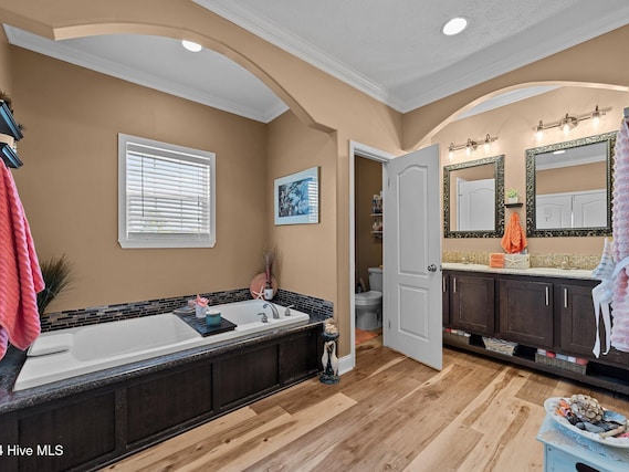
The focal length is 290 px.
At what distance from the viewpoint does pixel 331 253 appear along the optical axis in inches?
109

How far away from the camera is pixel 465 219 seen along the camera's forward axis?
366 centimetres

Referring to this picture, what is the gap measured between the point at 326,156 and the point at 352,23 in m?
1.05

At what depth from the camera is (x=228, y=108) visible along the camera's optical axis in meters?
3.33

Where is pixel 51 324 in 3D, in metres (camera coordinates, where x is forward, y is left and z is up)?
(2.34, 2.10, -0.70)

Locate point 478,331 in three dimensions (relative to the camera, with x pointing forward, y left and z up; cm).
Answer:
(297, -167, -97)

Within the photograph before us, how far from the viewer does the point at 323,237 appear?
285 cm

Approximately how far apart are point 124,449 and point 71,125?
8.13 ft

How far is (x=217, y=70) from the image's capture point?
271cm

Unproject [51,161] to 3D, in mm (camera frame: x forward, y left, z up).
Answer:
(2374, 2133, 601)

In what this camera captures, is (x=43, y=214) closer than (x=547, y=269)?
Yes

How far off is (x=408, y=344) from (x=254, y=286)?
1.81 metres

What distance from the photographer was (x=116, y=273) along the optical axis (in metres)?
2.65

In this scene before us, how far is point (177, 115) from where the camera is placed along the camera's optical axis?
301 centimetres

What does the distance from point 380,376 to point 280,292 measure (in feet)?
4.61

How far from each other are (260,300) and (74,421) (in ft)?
6.23

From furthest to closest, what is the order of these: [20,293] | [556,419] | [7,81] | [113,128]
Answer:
[113,128]
[7,81]
[20,293]
[556,419]

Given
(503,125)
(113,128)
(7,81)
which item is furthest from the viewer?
(503,125)

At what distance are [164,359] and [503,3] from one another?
3230mm

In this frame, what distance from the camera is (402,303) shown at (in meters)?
3.08

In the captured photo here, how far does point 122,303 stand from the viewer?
8.74 ft

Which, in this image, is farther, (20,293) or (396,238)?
(396,238)
